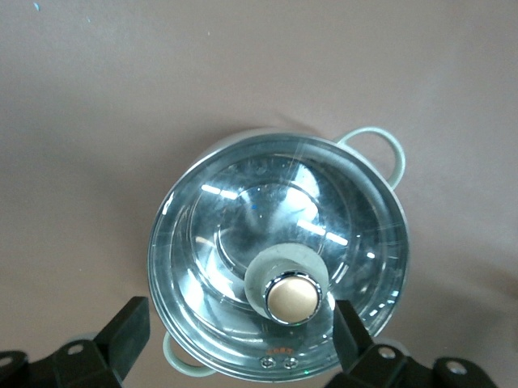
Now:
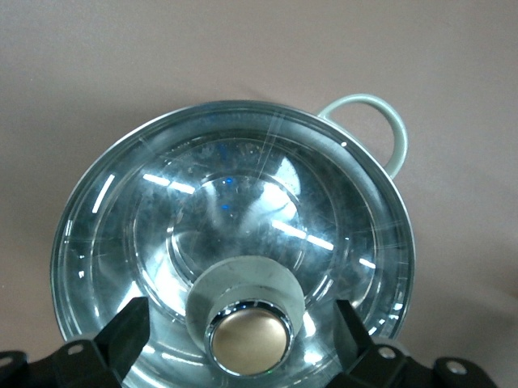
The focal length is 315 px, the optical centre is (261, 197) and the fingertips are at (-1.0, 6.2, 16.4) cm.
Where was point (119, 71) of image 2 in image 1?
[179, 100]
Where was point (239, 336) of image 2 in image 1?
[286, 295]
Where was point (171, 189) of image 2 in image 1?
[219, 197]
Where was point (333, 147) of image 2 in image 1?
[349, 166]
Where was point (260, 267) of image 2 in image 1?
[297, 251]
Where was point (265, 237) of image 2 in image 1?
[293, 232]
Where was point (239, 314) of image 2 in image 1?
[284, 281]
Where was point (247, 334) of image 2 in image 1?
[291, 294]
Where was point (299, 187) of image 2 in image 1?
[320, 194]
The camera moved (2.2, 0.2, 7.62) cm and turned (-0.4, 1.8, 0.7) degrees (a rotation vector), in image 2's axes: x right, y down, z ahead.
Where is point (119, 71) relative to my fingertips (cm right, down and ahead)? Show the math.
Match in image 1: (179, 100)
Lens distortion: small
Without the rotation = (179, 100) rotated by (0.4, -1.8, -0.7) degrees = (167, 98)
Parallax in x = 167 - 119 = 48 px
Pixels from centre = 167 - 261 = -94 px
Depth = (focal length * move right - pixels from centre * move ahead) / parallax = (315 * 2.2 - (-94) * 7.62) / 48 = (693 - (-716.28)) / 48 = 1409.28 / 48 = 29.4 cm
Right of the camera ≈ -13.4 cm
Down from the camera ≈ -11.9 cm
Offset = (right, down, depth) - fingertips = (-13.4, -11.9, 29.4) - (-1.0, 6.2, 16.4) = (-12.4, -18.1, 13.0) cm
Would the fingertips close on that exact spot? no
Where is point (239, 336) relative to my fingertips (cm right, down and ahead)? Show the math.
Match in image 1: (286, 295)
Lens distortion: small
Without the rotation = (286, 295) rotated by (0.4, -1.8, -0.7) degrees = (277, 292)
Parallax in y = 292 - 336 = -44 px
Pixels from centre = 292 - 197 = 95 px
Depth = (focal length * move down - pixels from centre * move ahead) / parallax = (315 * 0.2 - 95 * 7.62) / (-44) = (63 - 723.9) / (-44) = -660.9 / (-44) = 15.0 cm
Right of the camera = (x - centre x) * depth / focal length = (239 - 261) * 15.0 / 315 = -1.0 cm
Down from the camera = (y - centre y) * depth / focal length = (336 - 197) * 15.0 / 315 = 6.6 cm
Offset = (right, down, depth) - fingertips = (-1.0, 6.6, 15.0) - (-1.0, 6.2, 16.4) = (0.0, 0.4, -1.4) cm
Would the fingertips close on that exact spot? yes
